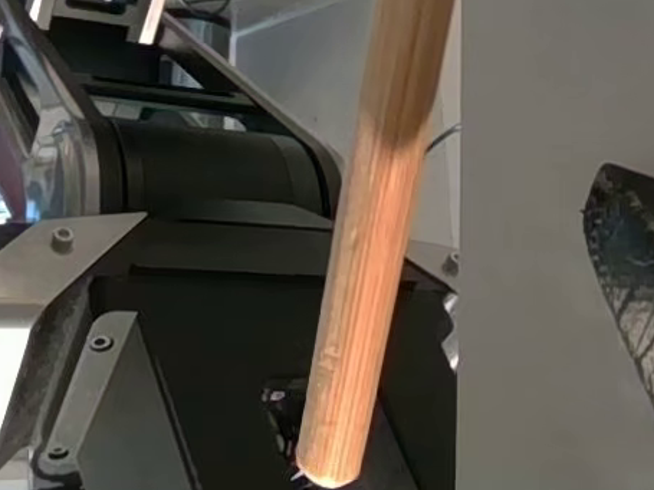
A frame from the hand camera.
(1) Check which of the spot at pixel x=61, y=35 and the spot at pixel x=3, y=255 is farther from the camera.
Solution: The spot at pixel x=61, y=35 is more distant.
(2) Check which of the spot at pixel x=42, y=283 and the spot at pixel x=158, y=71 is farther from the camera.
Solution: The spot at pixel x=158, y=71 is more distant.
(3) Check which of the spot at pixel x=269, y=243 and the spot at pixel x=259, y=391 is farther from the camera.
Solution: The spot at pixel x=269, y=243 is more distant.
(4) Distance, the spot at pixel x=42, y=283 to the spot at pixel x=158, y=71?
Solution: Around 39 cm, point to point.
